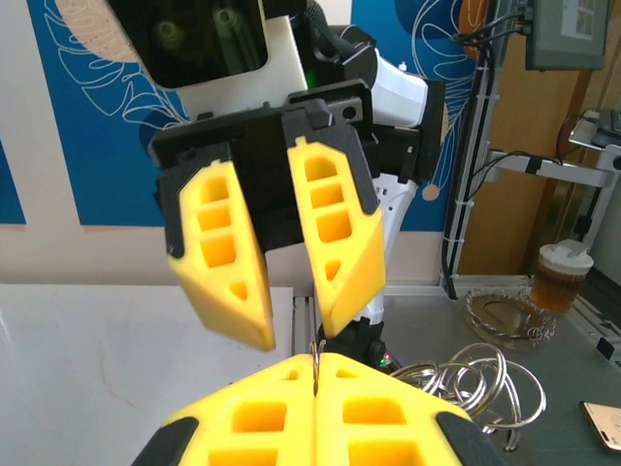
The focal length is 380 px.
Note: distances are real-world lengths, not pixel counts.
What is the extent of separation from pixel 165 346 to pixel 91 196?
1.149 ft

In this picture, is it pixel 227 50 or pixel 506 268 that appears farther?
pixel 506 268

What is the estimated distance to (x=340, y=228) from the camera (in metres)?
0.122

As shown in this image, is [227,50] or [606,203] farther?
[606,203]

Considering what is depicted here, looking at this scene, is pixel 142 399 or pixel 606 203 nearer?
pixel 142 399

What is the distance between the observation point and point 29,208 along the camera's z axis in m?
0.778

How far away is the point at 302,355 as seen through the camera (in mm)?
89

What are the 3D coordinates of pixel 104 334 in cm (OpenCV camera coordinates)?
(-37.1, 18.3, 68.0)

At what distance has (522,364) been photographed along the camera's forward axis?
643 mm

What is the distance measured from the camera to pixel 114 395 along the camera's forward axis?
56.2 cm

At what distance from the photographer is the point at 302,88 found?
0.164 metres

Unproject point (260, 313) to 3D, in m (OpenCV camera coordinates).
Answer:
(-0.014, 0.023, 0.109)

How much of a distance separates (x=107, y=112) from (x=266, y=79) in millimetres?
676

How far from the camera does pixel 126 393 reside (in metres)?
0.566

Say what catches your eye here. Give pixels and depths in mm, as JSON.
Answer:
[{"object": "phone", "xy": [604, 426], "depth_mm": 521}]

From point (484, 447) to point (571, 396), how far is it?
2.254 ft

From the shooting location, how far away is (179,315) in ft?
2.418

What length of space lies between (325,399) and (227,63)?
0.363 feet
